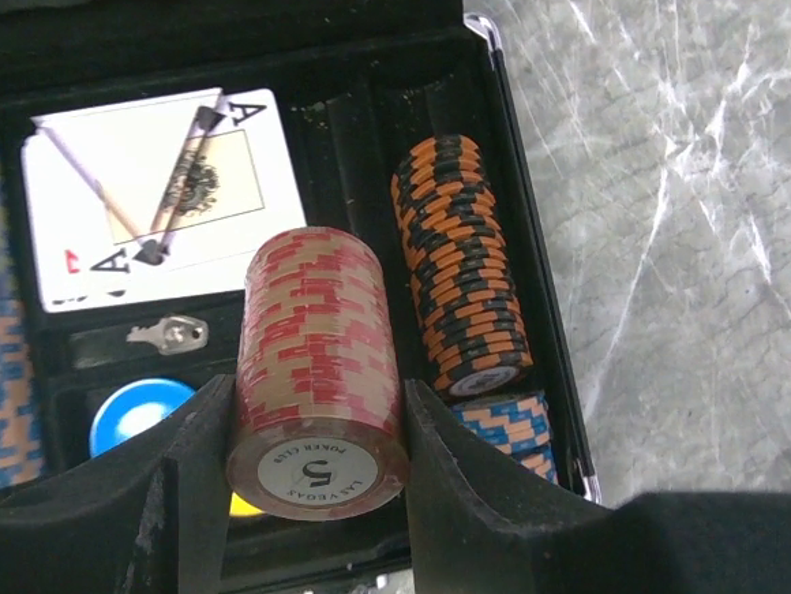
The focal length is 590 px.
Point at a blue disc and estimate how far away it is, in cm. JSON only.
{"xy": [142, 403], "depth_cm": 23.5}
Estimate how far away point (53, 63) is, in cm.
21.5
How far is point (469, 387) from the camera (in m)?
0.231
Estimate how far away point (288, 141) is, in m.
0.236
